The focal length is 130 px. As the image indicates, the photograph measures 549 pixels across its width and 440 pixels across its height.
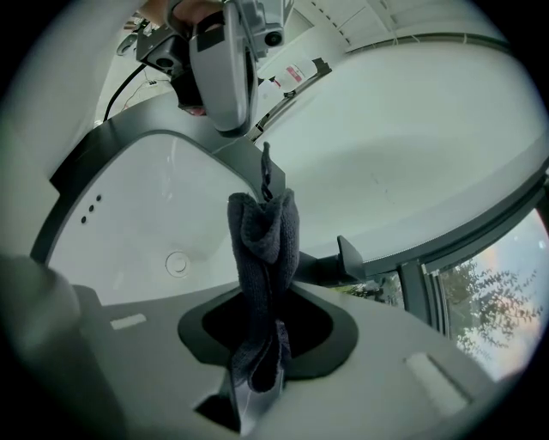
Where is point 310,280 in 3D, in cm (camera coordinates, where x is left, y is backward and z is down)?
(-5.3, -16.2, 8.6)

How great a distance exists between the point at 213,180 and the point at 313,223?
0.909 feet

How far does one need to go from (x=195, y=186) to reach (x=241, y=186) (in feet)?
0.383

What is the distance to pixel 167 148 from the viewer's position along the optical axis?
0.680ft

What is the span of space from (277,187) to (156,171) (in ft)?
1.121

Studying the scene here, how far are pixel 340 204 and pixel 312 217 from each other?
8.3 cm

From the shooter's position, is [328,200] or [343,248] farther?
[328,200]

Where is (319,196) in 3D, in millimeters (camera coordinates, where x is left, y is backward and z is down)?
(-147, -378, -63)

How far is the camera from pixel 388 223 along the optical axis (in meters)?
0.208

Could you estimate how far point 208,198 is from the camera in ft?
0.835

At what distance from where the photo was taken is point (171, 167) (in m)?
0.210

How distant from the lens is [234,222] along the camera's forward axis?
8.7cm

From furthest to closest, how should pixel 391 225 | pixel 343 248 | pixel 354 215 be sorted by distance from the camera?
pixel 354 215 > pixel 391 225 > pixel 343 248

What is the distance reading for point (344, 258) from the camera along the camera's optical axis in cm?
11.5

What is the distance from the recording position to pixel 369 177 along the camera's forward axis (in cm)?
27.9

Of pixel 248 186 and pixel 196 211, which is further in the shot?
pixel 248 186

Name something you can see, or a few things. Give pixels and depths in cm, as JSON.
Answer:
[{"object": "cloth", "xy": [262, 248], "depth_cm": 8.0}, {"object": "faucet", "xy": [332, 264], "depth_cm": 16.3}]

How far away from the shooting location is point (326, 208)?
0.339 meters
